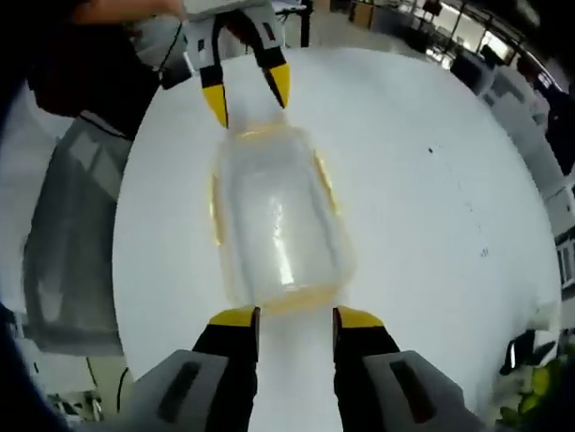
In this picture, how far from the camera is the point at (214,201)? 25.7 cm
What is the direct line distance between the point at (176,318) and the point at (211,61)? 29.1 cm
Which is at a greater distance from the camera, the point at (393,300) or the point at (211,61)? The point at (393,300)
